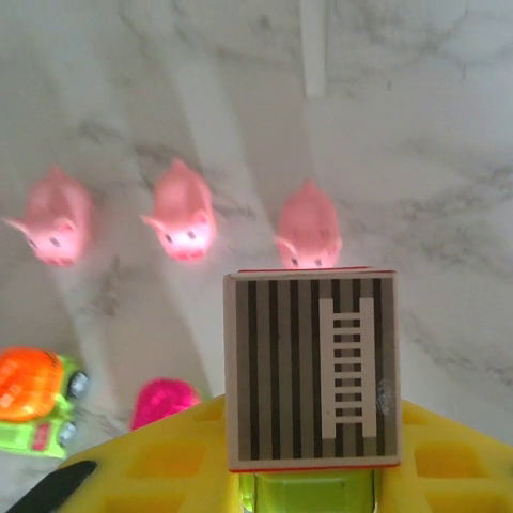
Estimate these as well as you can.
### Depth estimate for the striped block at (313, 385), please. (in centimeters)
6 cm.

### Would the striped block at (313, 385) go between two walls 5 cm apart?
Yes.

